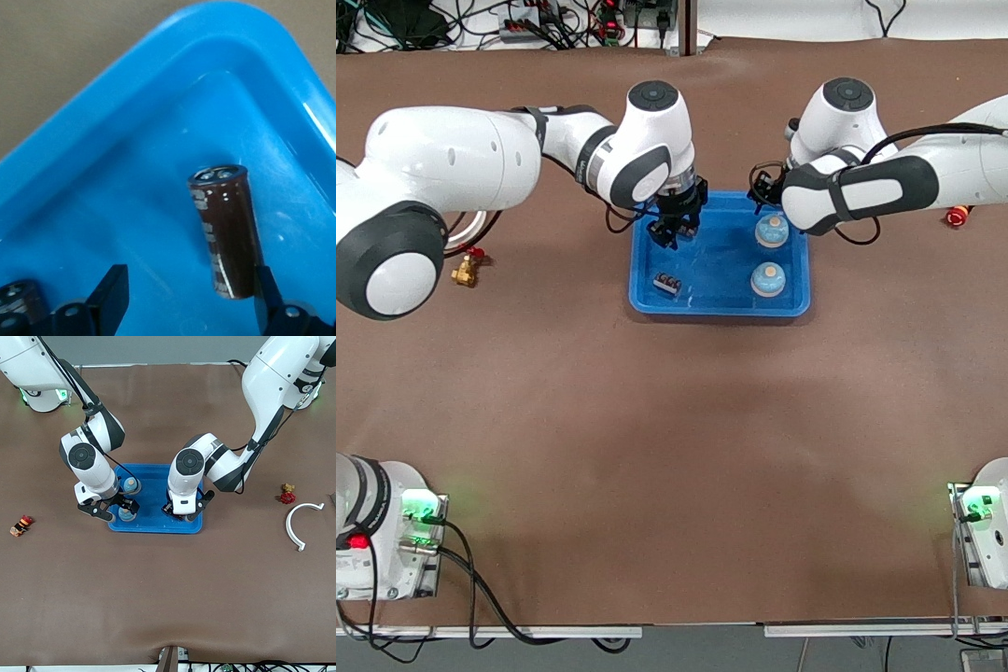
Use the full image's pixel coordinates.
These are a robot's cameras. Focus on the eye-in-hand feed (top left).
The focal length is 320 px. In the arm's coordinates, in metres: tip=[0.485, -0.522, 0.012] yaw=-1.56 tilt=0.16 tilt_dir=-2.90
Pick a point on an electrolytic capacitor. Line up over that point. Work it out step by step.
Electrolytic capacitor: at (226, 228)
Where the gripper would land: (191, 276)
Offset right in the image ≈ 0.017 m
Offset up in the image ≈ 0.040 m
Image right, in the arm's axes = (cos(yaw), sin(yaw)) = (cos(-1.56), sin(-1.56)) = (0.011, -1.000)
Image up, in the arm's axes = (-sin(yaw), cos(yaw)) = (1.000, 0.011)
Move = offset right · image right + offset up · image up = 0.017 · (0.011, -1.000) + 0.040 · (1.000, 0.011) = (0.040, -0.017) m
New position = tip + move = (0.485, -0.522) + (0.040, -0.017) = (0.525, -0.539) m
Distance to move = √(0.040² + (-0.017)²) = 0.043 m
Lined up before moving (within 0.02 m)? 0.043 ≥ 0.02, so no
